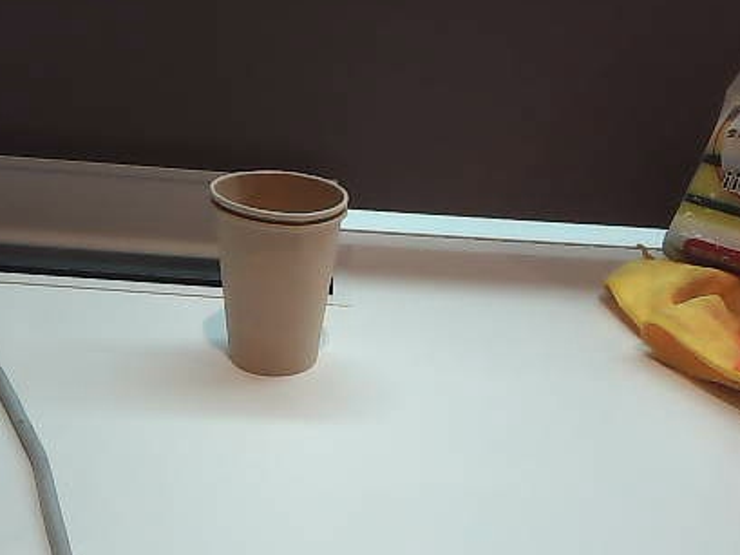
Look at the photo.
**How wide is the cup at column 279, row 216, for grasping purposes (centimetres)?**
6 centimetres

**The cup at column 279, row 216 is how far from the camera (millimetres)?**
410 millimetres

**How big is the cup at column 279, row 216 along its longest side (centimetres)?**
11 centimetres

